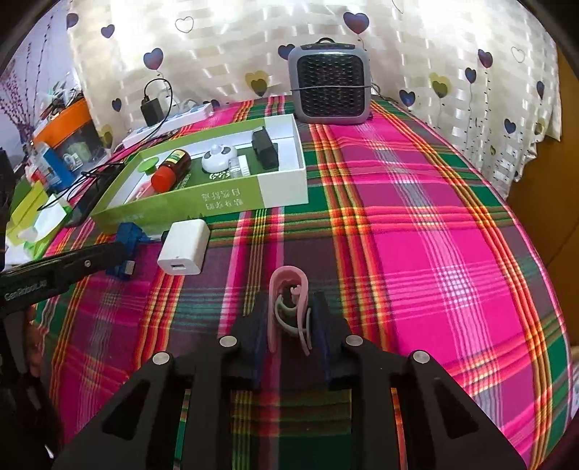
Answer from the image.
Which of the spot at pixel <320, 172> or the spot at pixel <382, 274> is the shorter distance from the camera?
spot at pixel <382, 274>
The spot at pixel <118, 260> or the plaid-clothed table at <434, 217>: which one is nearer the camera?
spot at pixel <118, 260>
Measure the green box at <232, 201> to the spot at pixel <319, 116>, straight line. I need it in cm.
20.7
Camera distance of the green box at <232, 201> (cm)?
18.1
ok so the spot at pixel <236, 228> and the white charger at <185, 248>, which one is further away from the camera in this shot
spot at pixel <236, 228>
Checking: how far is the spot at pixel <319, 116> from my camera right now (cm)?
28.8
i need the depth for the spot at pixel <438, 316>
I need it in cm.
11.0
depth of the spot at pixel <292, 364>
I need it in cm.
10.8
